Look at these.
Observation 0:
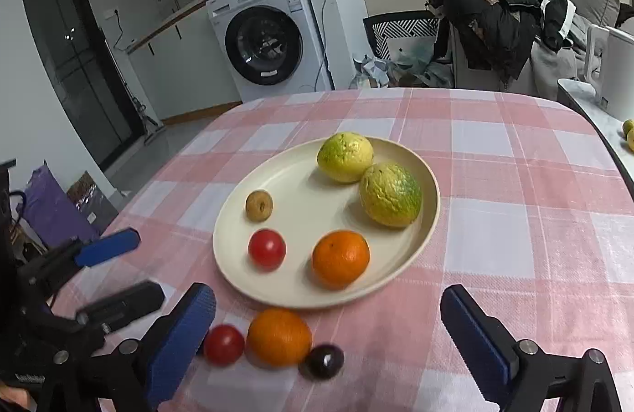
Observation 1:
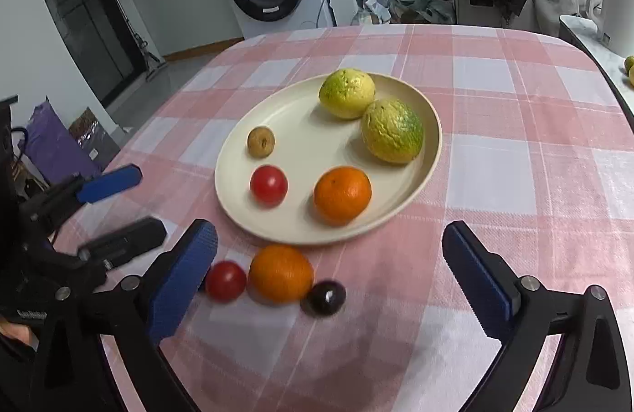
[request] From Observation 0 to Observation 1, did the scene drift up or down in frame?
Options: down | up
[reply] up
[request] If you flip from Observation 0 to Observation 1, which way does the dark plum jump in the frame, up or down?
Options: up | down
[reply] up
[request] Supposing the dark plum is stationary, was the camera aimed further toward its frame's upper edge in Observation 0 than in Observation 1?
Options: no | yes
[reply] yes
